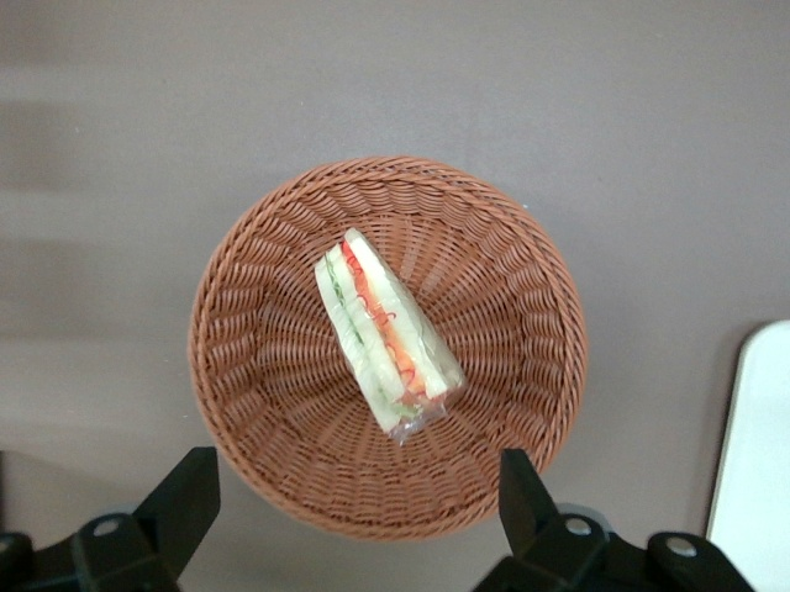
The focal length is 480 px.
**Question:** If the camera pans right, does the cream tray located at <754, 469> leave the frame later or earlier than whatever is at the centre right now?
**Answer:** Later.

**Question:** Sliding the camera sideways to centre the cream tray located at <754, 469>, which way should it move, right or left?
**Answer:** Right.

